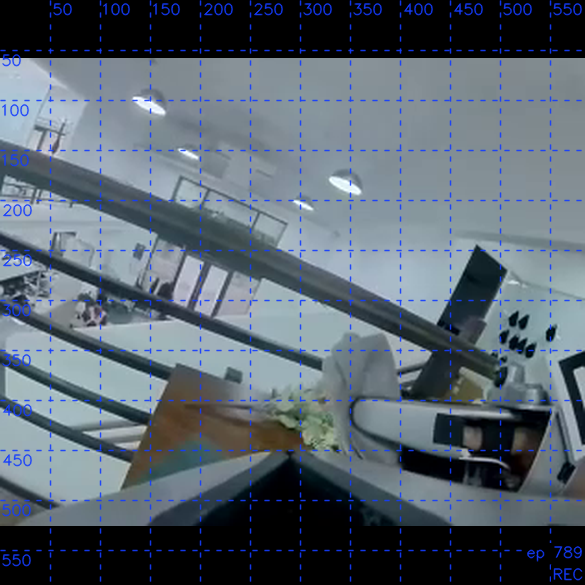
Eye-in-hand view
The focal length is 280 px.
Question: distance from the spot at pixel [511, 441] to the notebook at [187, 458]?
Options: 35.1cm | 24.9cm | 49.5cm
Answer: 35.1cm

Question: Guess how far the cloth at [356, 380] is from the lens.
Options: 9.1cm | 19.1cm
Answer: 19.1cm

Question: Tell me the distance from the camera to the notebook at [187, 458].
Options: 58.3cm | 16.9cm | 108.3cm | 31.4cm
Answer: 31.4cm

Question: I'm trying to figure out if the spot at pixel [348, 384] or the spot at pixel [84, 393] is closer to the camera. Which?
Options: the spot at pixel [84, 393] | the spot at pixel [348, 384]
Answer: the spot at pixel [348, 384]

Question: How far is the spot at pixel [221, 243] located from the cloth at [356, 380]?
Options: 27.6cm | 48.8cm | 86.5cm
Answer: 48.8cm

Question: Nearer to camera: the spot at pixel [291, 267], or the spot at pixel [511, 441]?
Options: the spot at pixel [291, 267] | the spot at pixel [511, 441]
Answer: the spot at pixel [511, 441]

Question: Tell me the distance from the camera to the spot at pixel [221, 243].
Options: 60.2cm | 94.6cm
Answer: 60.2cm

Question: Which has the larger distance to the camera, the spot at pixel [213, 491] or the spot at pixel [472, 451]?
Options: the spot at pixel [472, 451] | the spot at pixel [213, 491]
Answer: the spot at pixel [472, 451]

